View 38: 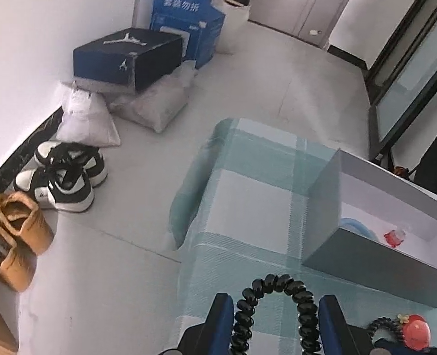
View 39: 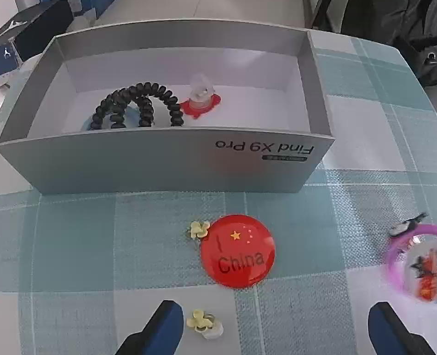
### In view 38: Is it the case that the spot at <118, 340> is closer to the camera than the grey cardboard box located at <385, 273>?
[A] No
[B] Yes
A

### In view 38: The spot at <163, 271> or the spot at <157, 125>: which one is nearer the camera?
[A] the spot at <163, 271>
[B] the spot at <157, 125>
A

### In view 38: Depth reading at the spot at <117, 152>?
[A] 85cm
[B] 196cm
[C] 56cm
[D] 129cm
A

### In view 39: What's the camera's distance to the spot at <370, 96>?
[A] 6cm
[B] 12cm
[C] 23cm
C

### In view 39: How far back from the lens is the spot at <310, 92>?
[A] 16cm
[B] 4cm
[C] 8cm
A

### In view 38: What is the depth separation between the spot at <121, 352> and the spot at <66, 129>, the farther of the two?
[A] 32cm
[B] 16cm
A

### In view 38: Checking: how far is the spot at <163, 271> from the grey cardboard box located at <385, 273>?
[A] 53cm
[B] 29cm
A

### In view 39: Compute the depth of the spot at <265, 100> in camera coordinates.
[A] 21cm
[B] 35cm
A

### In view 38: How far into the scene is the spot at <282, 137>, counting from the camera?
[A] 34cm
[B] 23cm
A

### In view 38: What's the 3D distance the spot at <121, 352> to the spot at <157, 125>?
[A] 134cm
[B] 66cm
B

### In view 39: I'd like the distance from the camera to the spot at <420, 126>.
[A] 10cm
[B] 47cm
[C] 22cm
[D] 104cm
C

